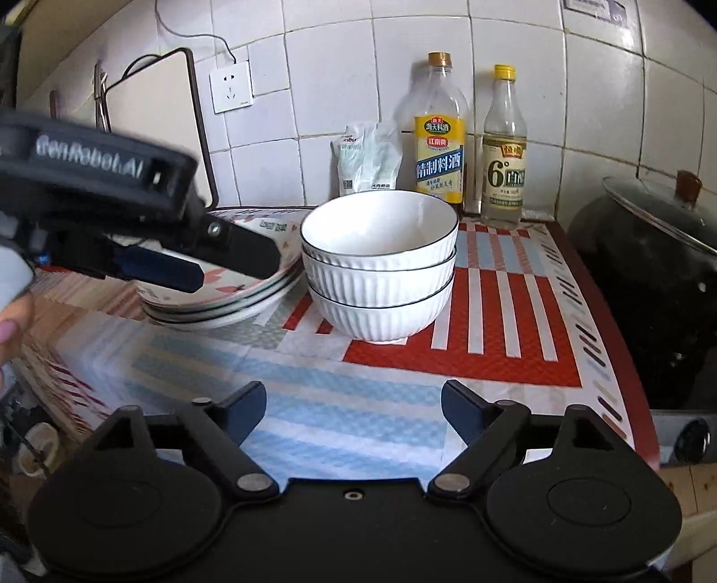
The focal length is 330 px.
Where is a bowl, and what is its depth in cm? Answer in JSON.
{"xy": [372, 324], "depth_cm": 22.9}
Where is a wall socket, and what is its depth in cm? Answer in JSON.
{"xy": [230, 81], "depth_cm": 47.5}
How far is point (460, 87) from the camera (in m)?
0.403
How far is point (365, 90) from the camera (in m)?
0.447
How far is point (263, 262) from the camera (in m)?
0.143
